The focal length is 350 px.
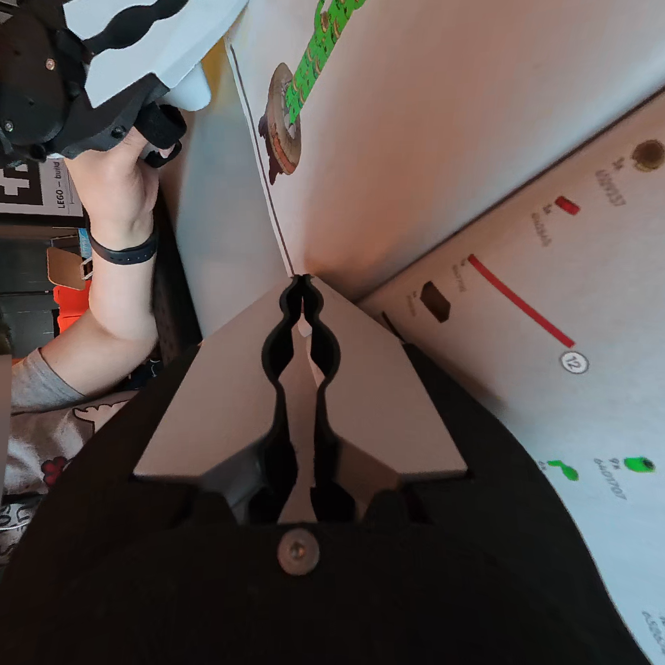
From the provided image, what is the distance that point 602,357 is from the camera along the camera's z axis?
74 millimetres

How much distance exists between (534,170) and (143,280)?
14.15 inches

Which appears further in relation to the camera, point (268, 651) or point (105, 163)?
point (105, 163)

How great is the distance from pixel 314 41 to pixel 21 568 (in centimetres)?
17.7

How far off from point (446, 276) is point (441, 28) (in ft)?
0.213

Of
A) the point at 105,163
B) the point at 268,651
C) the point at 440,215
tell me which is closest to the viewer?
the point at 268,651

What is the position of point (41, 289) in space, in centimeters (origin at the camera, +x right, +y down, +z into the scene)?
(-411.4, -63.6, 455.1)

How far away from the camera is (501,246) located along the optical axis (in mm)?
84

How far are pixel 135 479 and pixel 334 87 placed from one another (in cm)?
13.9

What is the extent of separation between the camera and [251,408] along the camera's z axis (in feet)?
0.255

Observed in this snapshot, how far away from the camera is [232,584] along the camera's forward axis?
4.9 cm

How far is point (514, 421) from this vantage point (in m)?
0.090

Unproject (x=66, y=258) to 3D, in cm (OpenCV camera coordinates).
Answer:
(-196.5, -56.2, 237.7)

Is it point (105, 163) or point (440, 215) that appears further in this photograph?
point (105, 163)

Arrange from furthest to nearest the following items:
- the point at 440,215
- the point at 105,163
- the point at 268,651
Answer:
the point at 105,163, the point at 440,215, the point at 268,651

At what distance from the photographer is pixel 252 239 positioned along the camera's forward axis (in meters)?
0.203

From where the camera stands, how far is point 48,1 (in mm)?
167

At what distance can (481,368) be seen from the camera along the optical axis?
9.5 cm

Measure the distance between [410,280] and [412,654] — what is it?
0.085 metres

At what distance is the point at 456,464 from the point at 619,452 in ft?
0.107

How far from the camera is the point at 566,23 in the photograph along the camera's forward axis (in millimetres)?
68

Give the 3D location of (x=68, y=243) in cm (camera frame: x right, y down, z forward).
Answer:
(-276.8, -95.5, 336.1)
